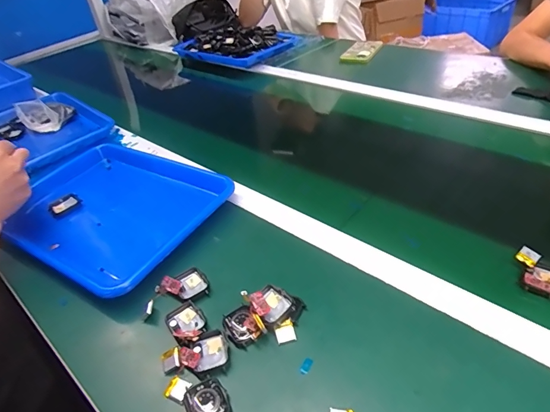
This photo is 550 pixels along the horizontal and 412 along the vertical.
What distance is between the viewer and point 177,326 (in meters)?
0.430

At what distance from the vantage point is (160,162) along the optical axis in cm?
64.4

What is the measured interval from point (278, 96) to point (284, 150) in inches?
8.31

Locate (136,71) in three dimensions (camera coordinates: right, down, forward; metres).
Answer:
(-0.545, -0.529, 1.516)

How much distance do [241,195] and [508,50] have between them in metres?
0.761

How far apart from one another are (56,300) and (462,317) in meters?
0.469

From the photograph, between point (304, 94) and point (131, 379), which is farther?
point (304, 94)

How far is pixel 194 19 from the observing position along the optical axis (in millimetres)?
1272

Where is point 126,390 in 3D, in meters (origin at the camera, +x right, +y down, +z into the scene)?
(-0.151, 0.188, 0.396)

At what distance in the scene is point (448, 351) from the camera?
1.226 ft

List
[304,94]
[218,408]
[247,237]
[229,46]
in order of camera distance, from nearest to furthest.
[218,408]
[247,237]
[229,46]
[304,94]

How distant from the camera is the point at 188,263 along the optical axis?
1.659 ft

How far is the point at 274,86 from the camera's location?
1420mm

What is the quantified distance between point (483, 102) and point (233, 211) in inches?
21.50

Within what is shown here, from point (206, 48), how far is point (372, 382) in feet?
3.292

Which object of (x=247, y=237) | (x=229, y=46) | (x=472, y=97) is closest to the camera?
(x=247, y=237)

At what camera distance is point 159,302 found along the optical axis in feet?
1.505

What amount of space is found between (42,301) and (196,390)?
0.244 meters

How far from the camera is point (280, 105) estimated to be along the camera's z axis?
1.478 m

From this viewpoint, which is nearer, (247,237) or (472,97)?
(247,237)

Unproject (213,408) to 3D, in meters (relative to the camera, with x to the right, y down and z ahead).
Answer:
(-0.056, 0.183, 0.352)

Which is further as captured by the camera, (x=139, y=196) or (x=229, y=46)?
(x=229, y=46)

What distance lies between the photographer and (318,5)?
3.918ft
